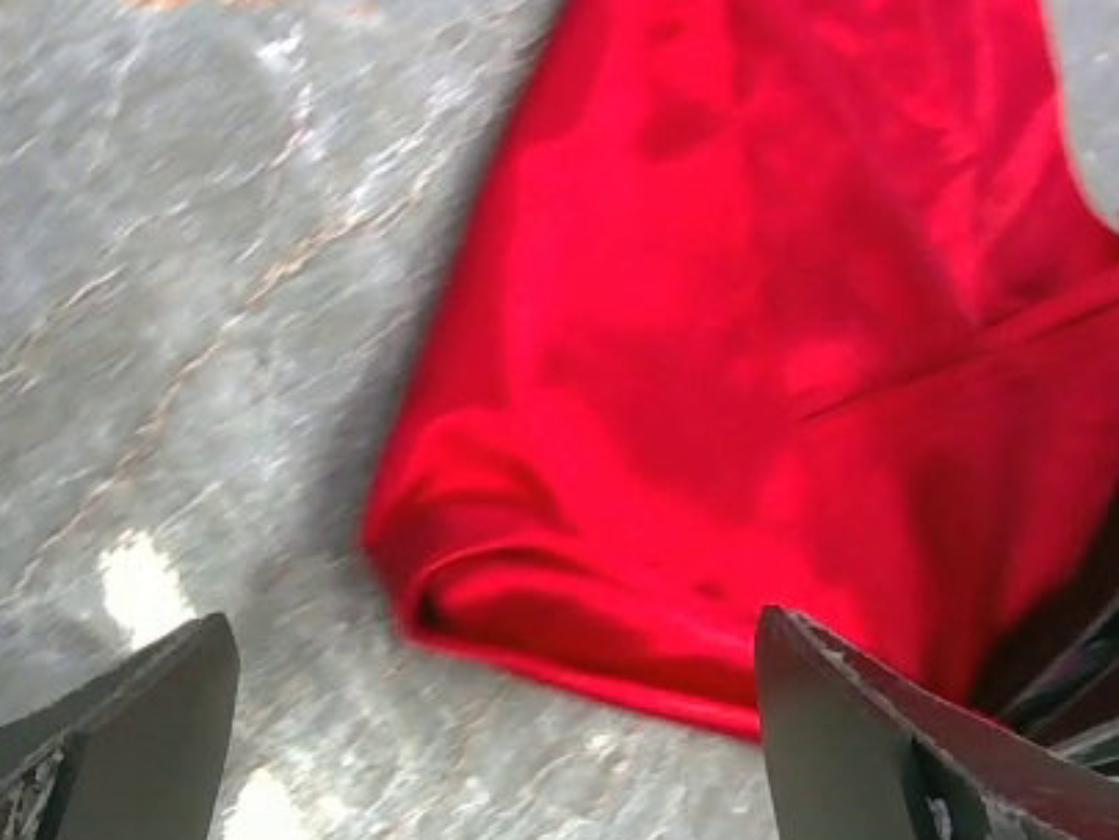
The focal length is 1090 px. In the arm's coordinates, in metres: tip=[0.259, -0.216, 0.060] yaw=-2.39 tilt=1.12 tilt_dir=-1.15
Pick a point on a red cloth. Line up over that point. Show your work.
Red cloth: at (786, 338)
Going straight down, the gripper lands at: (322, 646)
Gap right in the image ≈ 0.123 m
Gap up in the image ≈ 0.076 m
Image right, in the arm's axes = (cos(yaw), sin(yaw)) = (cos(-2.39), sin(-2.39)) = (-0.731, -0.683)
Image up, in the arm's axes = (-sin(yaw), cos(yaw)) = (0.683, -0.731)
Move = gap right × image right + gap up × image up = 0.123 × (-0.731, -0.683) + 0.076 × (0.683, -0.731) = (-0.038, -0.140) m
Target = tip + move = (0.259, -0.216) + (-0.038, -0.140) = (0.221, -0.356) m
Distance to move = √((-0.038)² + (-0.140)²) = 0.145 m
Lined up before the move (within 0.02 m)? 0.145 ≥ 0.02, so no
